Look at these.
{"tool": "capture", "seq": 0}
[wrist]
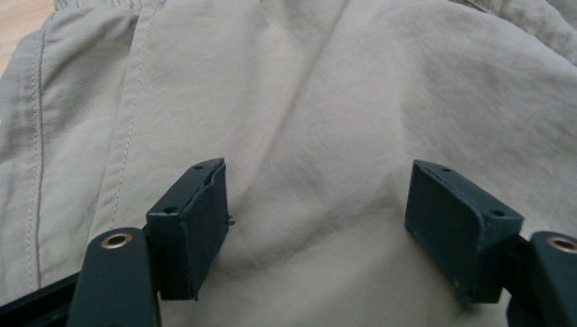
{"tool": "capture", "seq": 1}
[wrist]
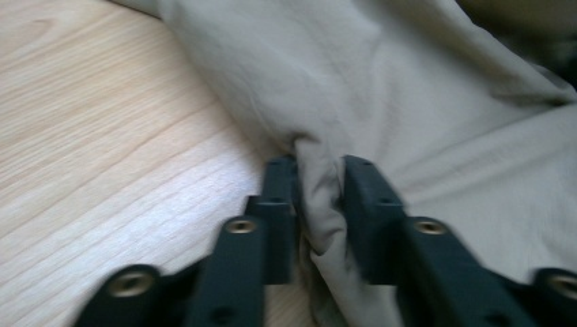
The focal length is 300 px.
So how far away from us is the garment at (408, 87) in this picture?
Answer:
Approximately 14.5 cm.
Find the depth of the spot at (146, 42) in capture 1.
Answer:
15.5 cm or so.
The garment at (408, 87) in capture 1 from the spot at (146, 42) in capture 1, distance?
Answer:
About 13.7 cm, straight-line.
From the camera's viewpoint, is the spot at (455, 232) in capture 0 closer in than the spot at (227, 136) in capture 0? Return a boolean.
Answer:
True
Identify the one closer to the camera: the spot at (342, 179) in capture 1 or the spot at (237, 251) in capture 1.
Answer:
The spot at (237, 251) in capture 1 is in front.
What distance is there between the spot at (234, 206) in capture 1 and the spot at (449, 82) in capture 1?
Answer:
It comes to 12.7 cm.
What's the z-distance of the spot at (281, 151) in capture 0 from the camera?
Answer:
The spot at (281, 151) in capture 0 sits about 10.7 cm away.
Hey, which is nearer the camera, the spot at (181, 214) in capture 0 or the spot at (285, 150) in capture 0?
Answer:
The spot at (181, 214) in capture 0 is closest.
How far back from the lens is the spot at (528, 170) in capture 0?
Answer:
10.6 cm, roughly.
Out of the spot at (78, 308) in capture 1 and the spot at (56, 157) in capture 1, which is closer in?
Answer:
Closer: the spot at (78, 308) in capture 1
